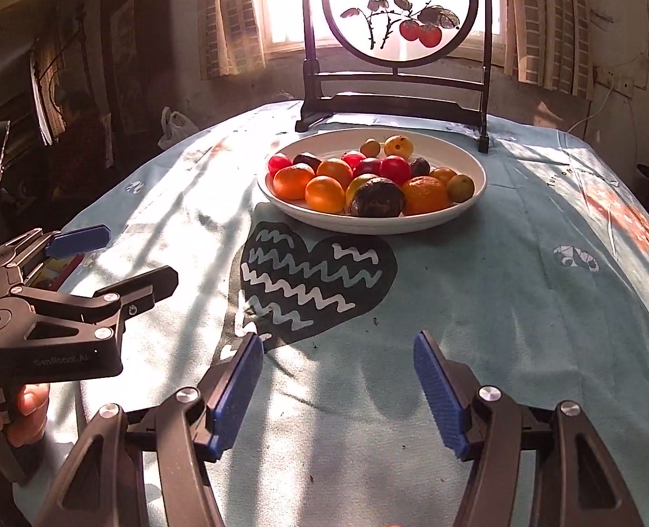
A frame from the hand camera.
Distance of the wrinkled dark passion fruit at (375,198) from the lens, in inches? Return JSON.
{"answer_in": 8.7}

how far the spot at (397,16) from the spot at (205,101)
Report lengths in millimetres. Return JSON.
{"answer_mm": 1311}

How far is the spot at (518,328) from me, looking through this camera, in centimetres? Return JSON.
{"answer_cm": 17.0}

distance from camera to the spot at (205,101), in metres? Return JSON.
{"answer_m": 1.335}

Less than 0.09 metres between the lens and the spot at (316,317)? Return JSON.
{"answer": false}

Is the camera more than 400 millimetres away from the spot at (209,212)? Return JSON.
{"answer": false}

